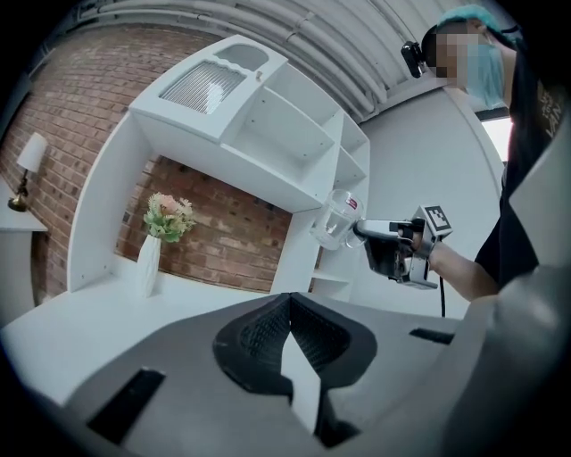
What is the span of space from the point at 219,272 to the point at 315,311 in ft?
2.03

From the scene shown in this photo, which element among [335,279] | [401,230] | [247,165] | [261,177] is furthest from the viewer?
[335,279]

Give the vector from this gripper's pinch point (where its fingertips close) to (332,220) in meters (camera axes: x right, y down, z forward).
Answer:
(0.076, -0.067, 0.132)

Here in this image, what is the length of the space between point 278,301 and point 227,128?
41.4 cm

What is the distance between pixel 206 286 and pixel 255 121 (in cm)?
76.3

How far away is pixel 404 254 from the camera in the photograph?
0.20m

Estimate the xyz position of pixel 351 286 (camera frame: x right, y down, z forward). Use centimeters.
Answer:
(30.7, 28.5, 58.0)

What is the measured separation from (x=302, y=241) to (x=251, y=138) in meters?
0.55

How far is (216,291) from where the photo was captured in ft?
1.62

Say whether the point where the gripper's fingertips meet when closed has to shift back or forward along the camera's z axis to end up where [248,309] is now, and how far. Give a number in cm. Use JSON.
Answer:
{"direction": "back", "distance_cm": 3.2}

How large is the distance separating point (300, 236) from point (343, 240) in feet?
1.05

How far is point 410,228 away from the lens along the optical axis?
192 millimetres

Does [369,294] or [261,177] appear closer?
[261,177]

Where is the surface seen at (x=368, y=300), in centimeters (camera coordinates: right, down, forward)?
(55.7, 49.6, 77.0)

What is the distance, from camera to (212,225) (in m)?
0.56

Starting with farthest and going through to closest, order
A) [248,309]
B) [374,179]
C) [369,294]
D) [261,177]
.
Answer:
[374,179], [369,294], [261,177], [248,309]

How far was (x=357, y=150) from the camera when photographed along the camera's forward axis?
80.5cm

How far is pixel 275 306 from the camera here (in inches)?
3.32

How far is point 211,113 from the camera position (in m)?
0.26

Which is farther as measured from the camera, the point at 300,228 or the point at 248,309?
the point at 300,228

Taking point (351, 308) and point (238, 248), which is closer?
point (351, 308)

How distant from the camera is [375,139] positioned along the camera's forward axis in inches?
43.61

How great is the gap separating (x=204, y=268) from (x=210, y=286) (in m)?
0.10

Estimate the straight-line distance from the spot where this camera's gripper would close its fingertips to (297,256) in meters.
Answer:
0.44

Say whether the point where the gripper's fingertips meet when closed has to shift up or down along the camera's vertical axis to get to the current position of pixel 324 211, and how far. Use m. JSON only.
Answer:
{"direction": "up", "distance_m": 0.084}

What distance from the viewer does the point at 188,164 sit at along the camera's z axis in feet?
1.45

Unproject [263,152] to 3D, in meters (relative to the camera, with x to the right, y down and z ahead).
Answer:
(-0.116, -0.376, 0.615)
